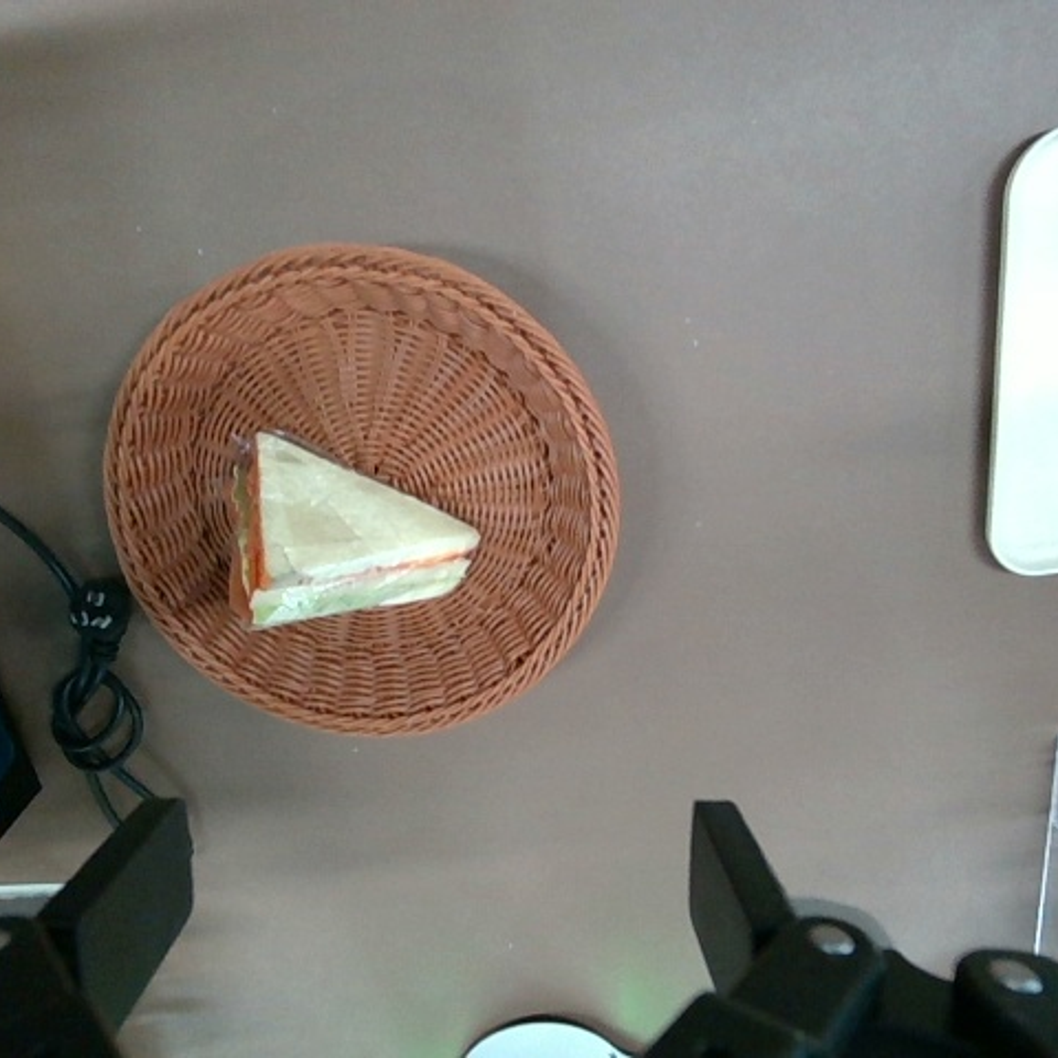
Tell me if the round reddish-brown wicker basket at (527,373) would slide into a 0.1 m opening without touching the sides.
No
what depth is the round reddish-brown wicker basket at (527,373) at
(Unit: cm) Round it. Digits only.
47
